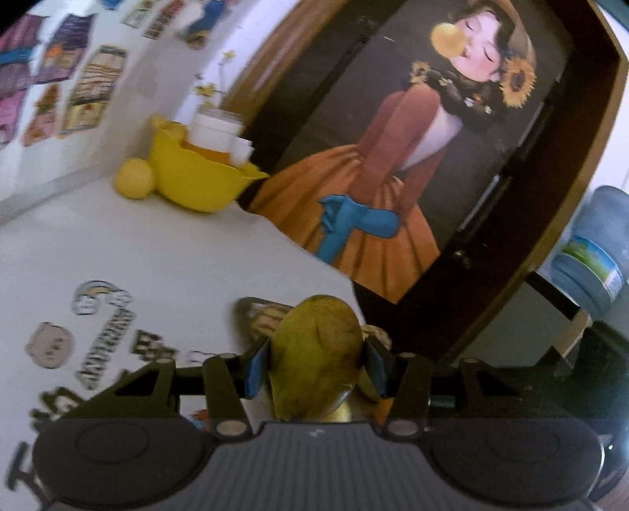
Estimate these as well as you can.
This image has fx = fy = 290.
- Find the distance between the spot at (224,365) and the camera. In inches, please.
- I'd estimate 3.9 inches.
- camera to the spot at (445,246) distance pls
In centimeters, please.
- I'd estimate 93.3 centimeters.
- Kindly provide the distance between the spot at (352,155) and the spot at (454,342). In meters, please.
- Looks like 0.661 meters.
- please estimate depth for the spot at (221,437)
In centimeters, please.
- 5.3 centimeters.
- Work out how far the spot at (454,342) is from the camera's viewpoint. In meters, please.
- I'd estimate 0.854 meters.
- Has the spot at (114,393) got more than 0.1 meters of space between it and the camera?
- nope
